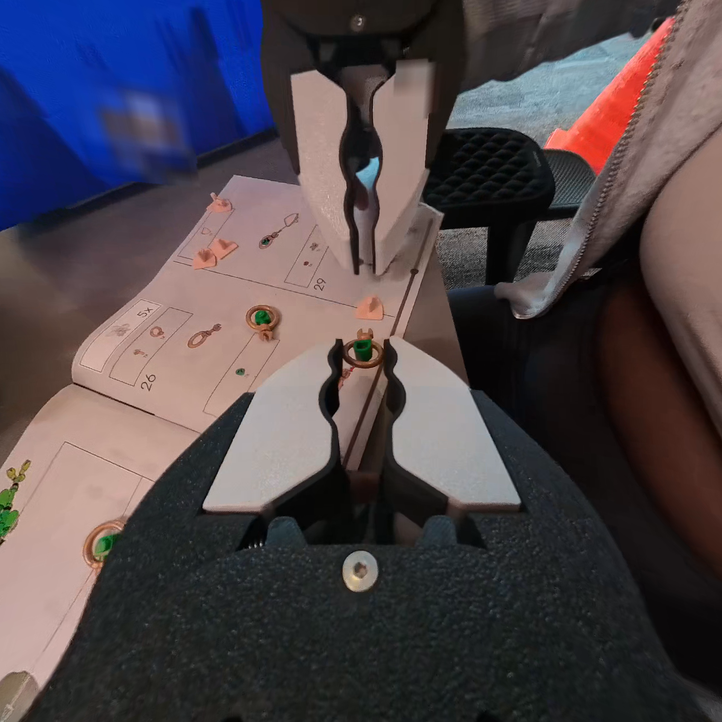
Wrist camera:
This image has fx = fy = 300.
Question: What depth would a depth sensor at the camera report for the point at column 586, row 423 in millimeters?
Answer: 209 mm

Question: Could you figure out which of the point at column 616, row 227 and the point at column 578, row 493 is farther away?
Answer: The point at column 616, row 227

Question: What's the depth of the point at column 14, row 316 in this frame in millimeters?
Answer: 207 mm

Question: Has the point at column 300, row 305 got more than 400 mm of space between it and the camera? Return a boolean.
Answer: False

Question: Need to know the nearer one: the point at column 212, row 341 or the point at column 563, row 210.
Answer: The point at column 212, row 341

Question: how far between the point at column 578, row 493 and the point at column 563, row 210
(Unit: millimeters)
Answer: 337 mm

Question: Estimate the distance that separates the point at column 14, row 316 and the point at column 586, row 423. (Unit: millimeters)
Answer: 400 mm

